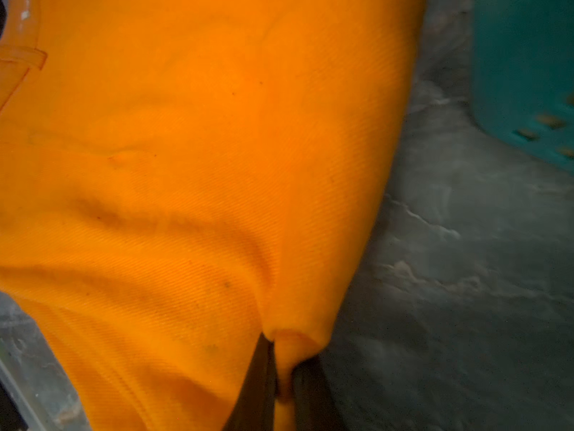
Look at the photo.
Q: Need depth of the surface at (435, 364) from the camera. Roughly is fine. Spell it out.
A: Four inches.
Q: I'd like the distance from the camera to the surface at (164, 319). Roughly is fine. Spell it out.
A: Four inches.
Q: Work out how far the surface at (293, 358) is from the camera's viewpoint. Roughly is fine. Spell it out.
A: Three inches.
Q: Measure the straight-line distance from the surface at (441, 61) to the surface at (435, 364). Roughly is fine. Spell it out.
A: Four inches.
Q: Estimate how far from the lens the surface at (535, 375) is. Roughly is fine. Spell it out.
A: Three inches.
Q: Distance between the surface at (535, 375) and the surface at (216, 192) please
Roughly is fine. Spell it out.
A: Five inches.
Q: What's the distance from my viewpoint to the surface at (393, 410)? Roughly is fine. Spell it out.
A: Four inches.
